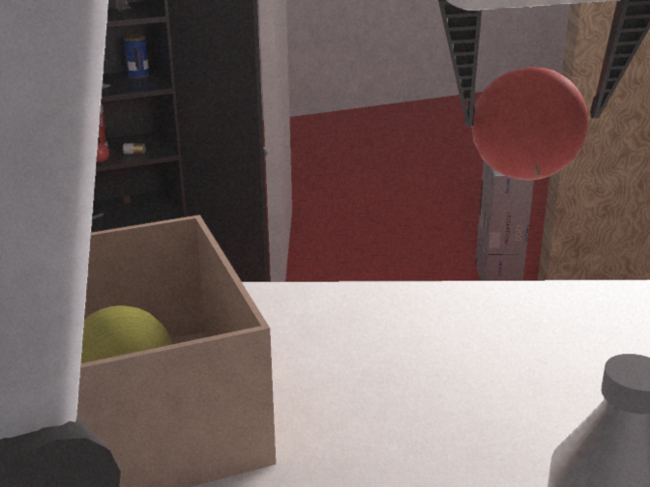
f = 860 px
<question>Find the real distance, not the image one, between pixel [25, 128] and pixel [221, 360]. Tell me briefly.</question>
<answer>The estimated distance from pixel [221, 360] to pixel [25, 128] is 0.28 m.</answer>
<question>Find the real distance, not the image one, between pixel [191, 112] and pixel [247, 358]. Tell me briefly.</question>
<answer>The estimated distance from pixel [247, 358] to pixel [191, 112] is 2.01 m.</answer>
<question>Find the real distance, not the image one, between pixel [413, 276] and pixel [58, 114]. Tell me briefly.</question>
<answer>The estimated distance from pixel [58, 114] to pixel [413, 276] is 2.53 m.</answer>
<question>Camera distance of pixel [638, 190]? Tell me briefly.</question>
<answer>Along the camera's viewing axis, pixel [638, 190] is 2.44 m out.</answer>
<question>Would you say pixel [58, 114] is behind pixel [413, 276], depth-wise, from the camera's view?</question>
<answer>no</answer>
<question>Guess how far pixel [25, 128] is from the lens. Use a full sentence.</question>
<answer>As far as I can tell, pixel [25, 128] is 0.34 m from the camera.</answer>
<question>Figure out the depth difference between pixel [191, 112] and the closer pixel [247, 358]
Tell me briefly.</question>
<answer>The range offset of pixel [191, 112] beyond pixel [247, 358] is 1.93 m.</answer>
